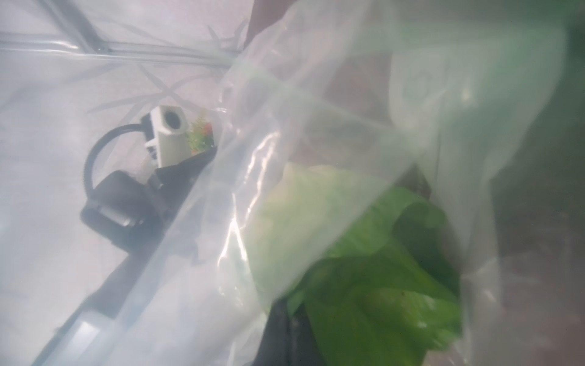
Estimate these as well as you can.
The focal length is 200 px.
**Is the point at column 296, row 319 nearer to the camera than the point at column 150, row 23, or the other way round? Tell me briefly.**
The point at column 296, row 319 is nearer the lens.

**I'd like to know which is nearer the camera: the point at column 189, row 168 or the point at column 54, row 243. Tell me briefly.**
The point at column 189, row 168, I think.

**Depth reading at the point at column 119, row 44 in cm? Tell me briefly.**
I'd estimate 54.1 cm.

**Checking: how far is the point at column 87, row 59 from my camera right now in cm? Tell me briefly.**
The camera is 54.1 cm from the point at column 87, row 59.

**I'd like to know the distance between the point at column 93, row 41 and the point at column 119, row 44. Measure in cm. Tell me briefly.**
The distance is about 5.3 cm.

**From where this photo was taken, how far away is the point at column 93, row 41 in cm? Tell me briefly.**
51.3 cm.

